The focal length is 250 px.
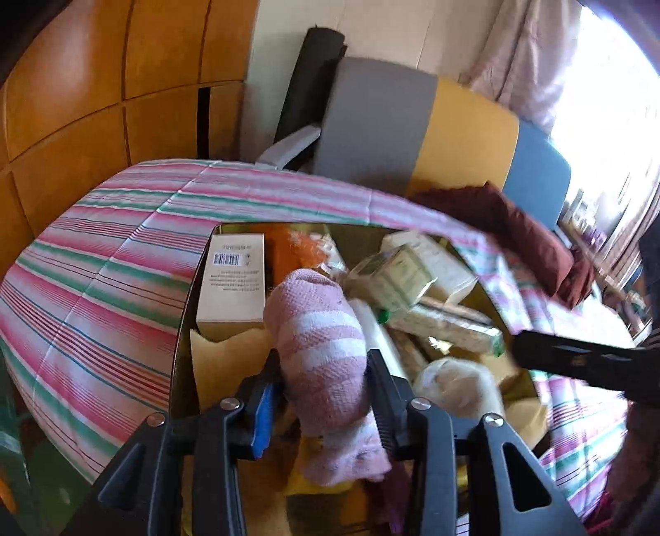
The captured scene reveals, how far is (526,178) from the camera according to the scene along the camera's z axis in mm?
707

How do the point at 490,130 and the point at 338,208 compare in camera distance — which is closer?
the point at 338,208

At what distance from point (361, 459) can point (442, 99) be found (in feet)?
3.353

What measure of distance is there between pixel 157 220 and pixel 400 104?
2.791 feet

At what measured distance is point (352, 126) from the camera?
2.554 feet

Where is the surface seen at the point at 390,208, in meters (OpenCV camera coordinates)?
(0.112, -0.136, 0.410)

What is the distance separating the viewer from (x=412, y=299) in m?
0.144

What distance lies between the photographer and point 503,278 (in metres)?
0.331

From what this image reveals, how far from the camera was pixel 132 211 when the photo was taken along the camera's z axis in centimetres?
30.1

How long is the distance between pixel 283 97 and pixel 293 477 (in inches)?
51.76

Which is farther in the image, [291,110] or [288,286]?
[291,110]

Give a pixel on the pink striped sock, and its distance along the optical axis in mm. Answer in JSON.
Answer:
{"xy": [320, 342], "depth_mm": 101}

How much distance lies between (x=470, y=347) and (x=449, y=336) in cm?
2.0

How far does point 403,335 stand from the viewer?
171 millimetres

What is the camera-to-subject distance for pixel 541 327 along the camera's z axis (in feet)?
0.907

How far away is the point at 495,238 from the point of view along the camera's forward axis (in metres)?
0.428

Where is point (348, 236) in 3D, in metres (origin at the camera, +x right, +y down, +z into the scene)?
(0.026, -0.056, 0.279)

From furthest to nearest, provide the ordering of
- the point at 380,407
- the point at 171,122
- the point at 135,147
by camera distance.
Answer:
the point at 171,122
the point at 135,147
the point at 380,407
